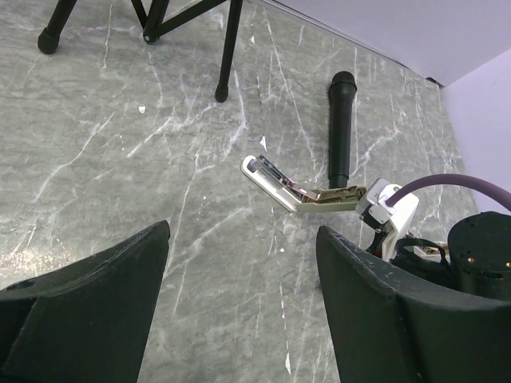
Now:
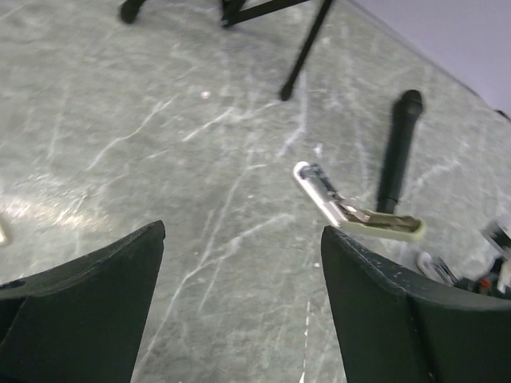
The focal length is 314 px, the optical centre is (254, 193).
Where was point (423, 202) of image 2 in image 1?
[373, 173]
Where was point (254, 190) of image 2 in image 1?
[207, 191]
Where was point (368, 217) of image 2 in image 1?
[319, 195]
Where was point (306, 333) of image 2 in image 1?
[283, 316]
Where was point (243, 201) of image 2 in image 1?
[199, 203]
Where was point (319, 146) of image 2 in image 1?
[264, 138]
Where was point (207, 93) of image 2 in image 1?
[144, 108]
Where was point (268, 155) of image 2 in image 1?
[215, 155]
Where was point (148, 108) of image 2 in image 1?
[86, 131]
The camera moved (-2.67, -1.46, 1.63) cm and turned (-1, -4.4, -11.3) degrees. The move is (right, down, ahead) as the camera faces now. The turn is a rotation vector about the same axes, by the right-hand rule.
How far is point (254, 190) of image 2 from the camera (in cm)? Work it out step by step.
Match in image 1: (207, 191)
Lens distortion: small
Corrected for the turn = (207, 191) rotated by (1, 4.4, 11.3) degrees = (233, 179)
Shift in x = 233 - 254 = -21 px
Pixels from centre = 233 - 254 = -21 px
Depth = (focal length · move right - pixels from centre · move ahead) / shift = (314 · (-2.67) - (-21) · 1.63) / (-21) = (-838.38 - (-34.23)) / (-21) = -804.15 / (-21) = 38.3 cm
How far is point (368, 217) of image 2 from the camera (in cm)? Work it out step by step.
Match in image 1: (319, 195)
Lens distortion: small
Corrected for the turn = (319, 195) rotated by (1, 4.4, 11.3) degrees = (343, 205)
Shift in x = 343 - 368 = -25 px
Pixels from centre = 343 - 254 = 89 px
Depth = (focal length · move right - pixels from centre · move ahead) / shift = (314 · (-2.67) - 89 · 1.63) / (-25) = (-838.38 - 145.07) / (-25) = -983.45 / (-25) = 39.3 cm
